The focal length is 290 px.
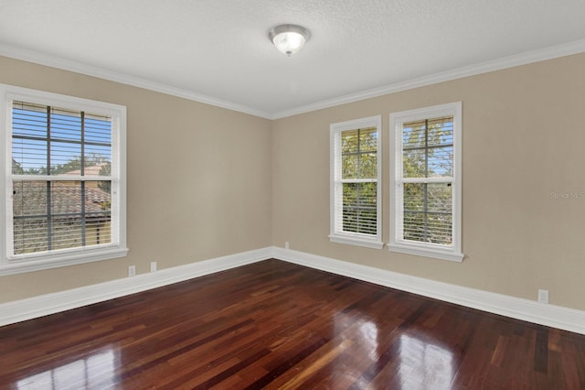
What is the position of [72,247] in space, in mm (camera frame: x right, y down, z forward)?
(-2486, 594, 3277)

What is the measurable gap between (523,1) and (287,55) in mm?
1892

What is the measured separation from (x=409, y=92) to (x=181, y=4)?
2879 mm

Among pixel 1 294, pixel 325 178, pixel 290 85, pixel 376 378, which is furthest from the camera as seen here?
pixel 325 178

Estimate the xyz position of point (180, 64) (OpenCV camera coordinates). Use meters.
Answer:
(-1.26, -1.47, 3.26)

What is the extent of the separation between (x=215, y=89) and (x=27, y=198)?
2510 mm

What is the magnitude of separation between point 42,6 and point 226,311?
311 cm

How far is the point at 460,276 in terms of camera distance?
134 inches

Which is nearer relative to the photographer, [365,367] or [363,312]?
[365,367]

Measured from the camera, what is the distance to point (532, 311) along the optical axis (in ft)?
9.71

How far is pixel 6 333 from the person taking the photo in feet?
8.77

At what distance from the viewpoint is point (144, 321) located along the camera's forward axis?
293 cm

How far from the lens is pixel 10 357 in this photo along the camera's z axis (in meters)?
2.31

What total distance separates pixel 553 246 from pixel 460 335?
4.34 ft

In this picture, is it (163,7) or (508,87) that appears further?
(508,87)

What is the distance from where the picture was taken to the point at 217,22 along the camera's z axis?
2.42 meters

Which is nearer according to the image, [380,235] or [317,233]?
[380,235]

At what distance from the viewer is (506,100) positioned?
3.11m

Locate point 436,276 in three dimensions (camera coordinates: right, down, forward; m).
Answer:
(1.78, 1.01, 3.59)

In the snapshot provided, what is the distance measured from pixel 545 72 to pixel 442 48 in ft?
3.48

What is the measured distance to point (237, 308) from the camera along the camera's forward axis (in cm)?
324

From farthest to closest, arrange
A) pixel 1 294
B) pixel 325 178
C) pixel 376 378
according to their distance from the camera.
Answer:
pixel 325 178
pixel 1 294
pixel 376 378

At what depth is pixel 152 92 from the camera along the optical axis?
3.87 meters
